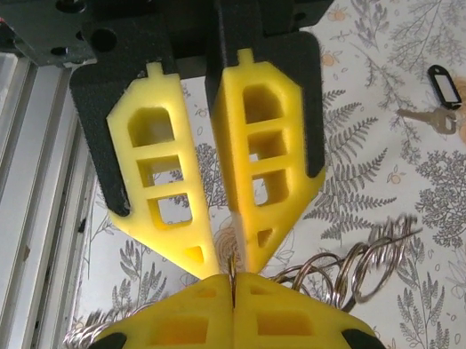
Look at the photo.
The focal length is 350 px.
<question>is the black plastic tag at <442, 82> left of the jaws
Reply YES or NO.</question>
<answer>NO</answer>
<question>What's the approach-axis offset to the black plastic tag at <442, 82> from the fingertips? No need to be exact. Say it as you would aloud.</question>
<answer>ten inches</answer>
